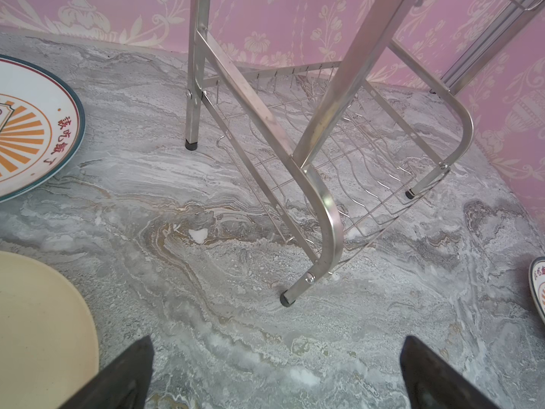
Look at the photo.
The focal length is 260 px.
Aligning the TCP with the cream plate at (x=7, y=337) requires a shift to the left.
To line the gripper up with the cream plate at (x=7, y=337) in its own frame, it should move 21.0 cm left and 8.8 cm down.
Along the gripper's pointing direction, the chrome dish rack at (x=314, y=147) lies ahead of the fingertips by 10.8 cm.
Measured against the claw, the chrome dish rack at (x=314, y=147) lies right.
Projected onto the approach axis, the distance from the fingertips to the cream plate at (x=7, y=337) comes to 7.1 cm.
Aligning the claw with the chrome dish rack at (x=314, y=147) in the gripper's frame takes 2.5 cm right and 4.2 cm up.
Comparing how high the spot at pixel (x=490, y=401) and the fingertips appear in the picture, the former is lower.
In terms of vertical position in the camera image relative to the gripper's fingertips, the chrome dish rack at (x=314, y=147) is further up.
